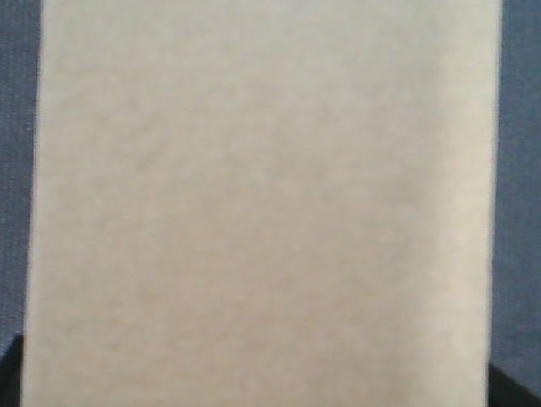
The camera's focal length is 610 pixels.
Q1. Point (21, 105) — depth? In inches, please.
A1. 8.2 inches

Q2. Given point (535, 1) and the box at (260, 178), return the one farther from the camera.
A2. point (535, 1)

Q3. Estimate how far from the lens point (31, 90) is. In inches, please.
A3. 8.1 inches

